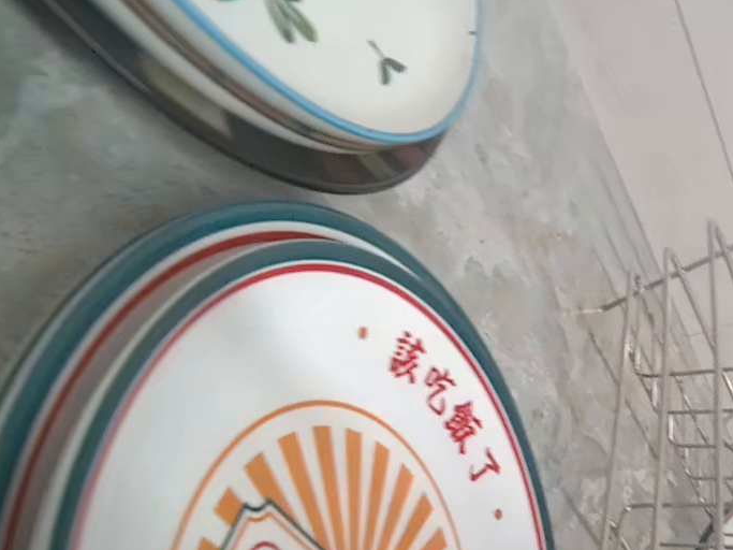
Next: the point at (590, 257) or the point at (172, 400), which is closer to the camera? point at (172, 400)
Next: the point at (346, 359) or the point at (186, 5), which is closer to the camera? point at (186, 5)
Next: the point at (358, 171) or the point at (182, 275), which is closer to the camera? point at (182, 275)
